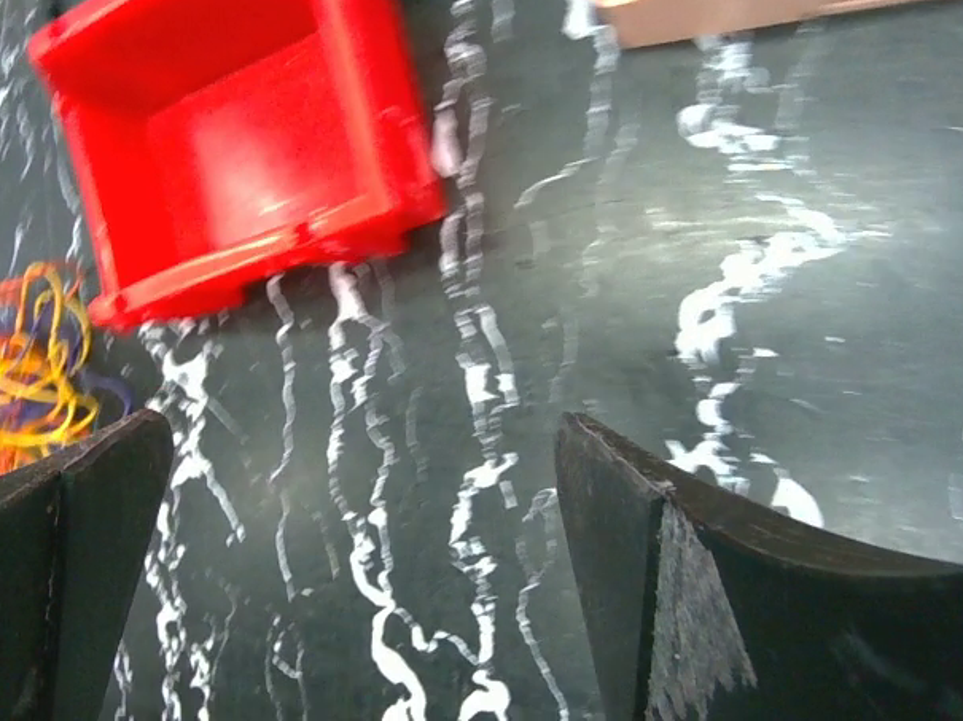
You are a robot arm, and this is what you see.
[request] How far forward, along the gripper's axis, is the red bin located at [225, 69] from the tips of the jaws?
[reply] 22.7 centimetres.
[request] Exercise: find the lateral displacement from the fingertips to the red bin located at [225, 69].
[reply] Left: 6.8 centimetres.
